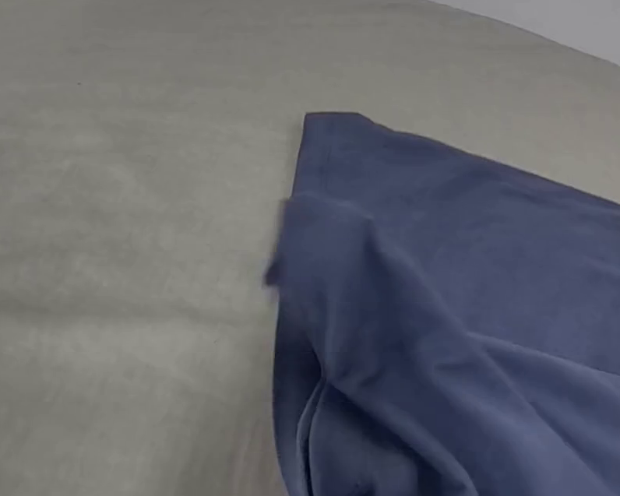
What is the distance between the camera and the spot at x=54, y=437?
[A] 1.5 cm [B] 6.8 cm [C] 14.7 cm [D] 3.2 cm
[C]
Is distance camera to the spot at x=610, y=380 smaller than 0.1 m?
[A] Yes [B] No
[B]
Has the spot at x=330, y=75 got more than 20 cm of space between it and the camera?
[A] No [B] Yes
[B]
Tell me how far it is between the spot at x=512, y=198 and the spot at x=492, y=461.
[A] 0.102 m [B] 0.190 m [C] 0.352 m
[B]
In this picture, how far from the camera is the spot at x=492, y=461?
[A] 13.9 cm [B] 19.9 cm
[A]
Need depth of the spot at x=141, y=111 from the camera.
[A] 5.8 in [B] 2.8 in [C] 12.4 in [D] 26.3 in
[C]
